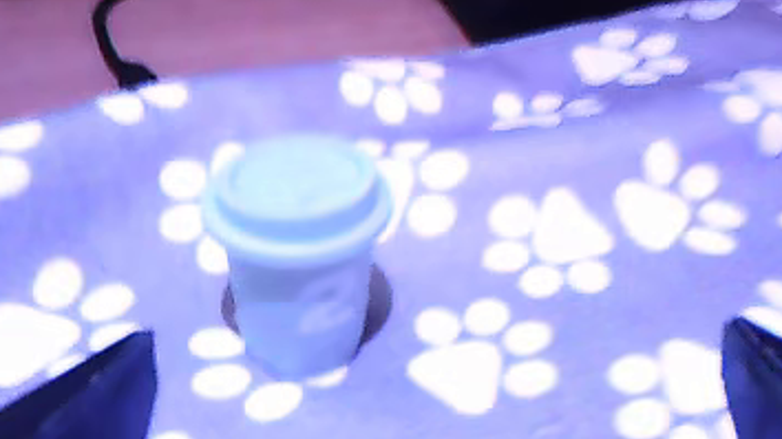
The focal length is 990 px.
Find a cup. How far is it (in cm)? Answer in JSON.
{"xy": [301, 208], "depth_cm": 18.0}
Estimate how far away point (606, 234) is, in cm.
24.1
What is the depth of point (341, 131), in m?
0.255
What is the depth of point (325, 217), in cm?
17.9
